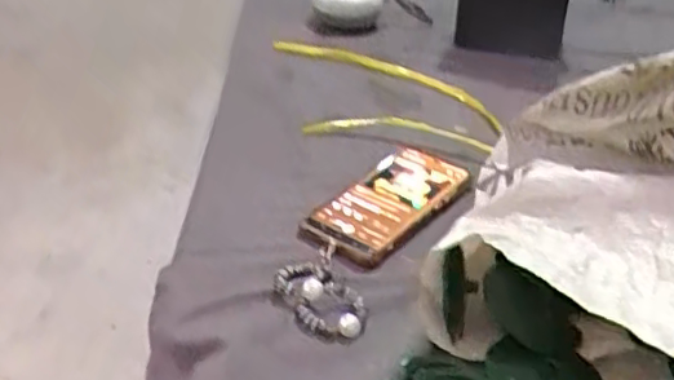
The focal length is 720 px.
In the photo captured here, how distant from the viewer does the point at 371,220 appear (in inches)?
23.08

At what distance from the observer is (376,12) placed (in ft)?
2.988

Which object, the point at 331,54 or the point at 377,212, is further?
the point at 331,54

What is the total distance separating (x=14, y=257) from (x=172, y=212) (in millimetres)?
357

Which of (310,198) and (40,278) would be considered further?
(40,278)

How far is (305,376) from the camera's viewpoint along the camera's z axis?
0.469 m

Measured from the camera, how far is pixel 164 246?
5.473 ft

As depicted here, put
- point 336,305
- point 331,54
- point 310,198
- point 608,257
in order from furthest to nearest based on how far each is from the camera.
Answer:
1. point 331,54
2. point 310,198
3. point 336,305
4. point 608,257

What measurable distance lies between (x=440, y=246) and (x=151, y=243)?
1323 millimetres

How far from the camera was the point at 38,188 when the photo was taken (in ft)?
5.674

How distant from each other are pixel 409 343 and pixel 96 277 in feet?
3.869

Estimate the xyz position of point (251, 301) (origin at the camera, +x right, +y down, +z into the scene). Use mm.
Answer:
(-62, 81, 519)

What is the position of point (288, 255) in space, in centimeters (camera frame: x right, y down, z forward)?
(-3.8, 5.1, 56.2)

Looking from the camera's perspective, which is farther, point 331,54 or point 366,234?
point 331,54

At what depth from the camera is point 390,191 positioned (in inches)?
24.82

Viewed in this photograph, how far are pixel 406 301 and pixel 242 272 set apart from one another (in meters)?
0.126

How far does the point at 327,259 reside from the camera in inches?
21.77

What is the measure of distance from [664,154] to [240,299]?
0.314 meters

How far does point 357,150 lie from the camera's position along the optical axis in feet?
2.293

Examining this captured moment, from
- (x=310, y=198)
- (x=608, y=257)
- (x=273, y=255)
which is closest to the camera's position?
(x=608, y=257)

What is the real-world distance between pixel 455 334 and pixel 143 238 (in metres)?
1.318

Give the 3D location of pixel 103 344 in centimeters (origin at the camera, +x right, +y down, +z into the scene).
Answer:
(-46.7, 30.9, 143.9)

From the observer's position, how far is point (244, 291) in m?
0.528
